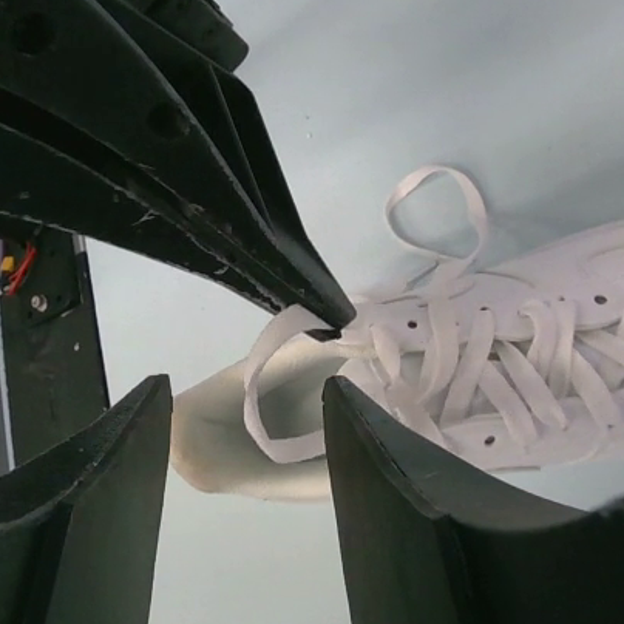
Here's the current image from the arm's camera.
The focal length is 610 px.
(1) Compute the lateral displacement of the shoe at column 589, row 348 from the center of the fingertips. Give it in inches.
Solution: Estimate: 4.5 in right.
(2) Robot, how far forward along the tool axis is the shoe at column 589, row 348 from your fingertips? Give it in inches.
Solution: I'd say 1.5 in.
